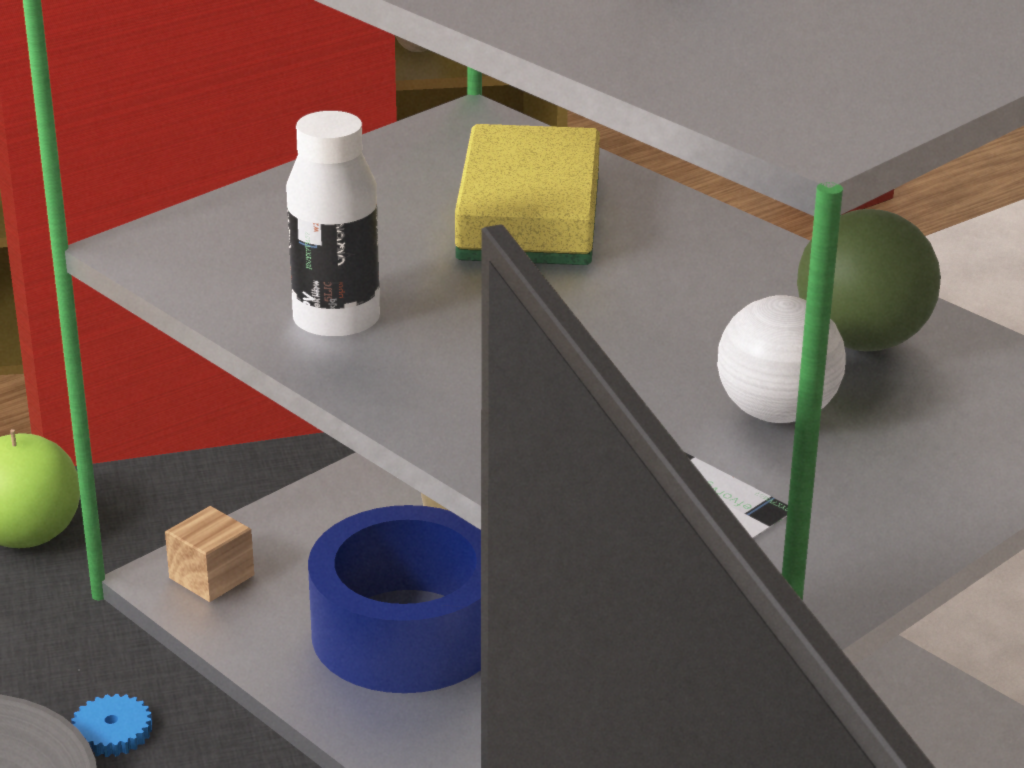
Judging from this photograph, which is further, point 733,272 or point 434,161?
point 434,161

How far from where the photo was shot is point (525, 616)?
30.37 inches

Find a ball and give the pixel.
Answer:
(773, 358)

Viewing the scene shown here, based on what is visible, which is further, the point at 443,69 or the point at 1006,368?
the point at 443,69

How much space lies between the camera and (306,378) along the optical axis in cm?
100.5

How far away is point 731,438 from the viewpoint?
0.964 m

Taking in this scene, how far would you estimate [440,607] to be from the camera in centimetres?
112.3

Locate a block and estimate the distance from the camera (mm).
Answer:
(210, 553), 1188 mm

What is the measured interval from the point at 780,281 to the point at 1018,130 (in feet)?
9.584

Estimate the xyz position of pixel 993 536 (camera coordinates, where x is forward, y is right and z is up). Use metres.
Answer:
(0.902, 0.200, -0.063)

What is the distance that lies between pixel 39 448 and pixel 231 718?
0.706 ft

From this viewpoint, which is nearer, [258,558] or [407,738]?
[407,738]

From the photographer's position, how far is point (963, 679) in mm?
1152

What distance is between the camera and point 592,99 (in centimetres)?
77.4

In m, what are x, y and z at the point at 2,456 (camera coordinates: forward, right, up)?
(1.238, -0.291, -0.041)

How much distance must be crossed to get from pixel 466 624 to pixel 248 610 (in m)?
0.140

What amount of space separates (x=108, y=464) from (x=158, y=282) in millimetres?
289

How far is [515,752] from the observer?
2.673 ft

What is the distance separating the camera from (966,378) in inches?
39.74
